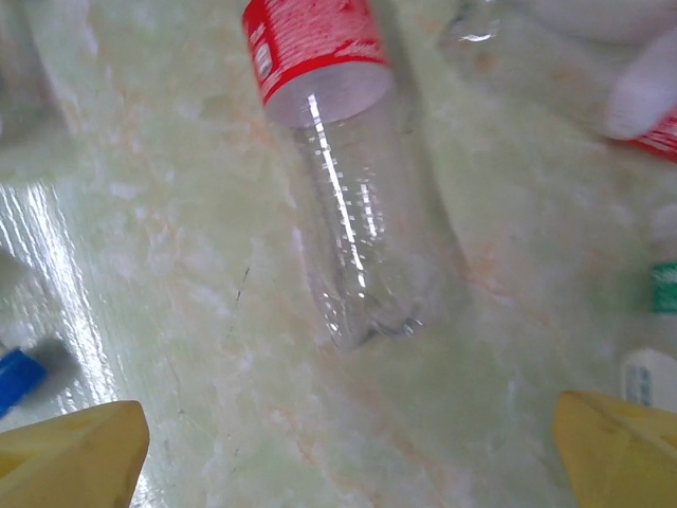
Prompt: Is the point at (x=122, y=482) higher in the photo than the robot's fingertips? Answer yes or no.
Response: No

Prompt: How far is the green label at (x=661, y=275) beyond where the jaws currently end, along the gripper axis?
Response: 12.2 centimeters

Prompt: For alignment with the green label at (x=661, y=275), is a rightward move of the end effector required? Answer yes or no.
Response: Yes

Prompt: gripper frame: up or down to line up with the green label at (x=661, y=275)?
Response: Down

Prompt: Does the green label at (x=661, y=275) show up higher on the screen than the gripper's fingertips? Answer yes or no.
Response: Yes

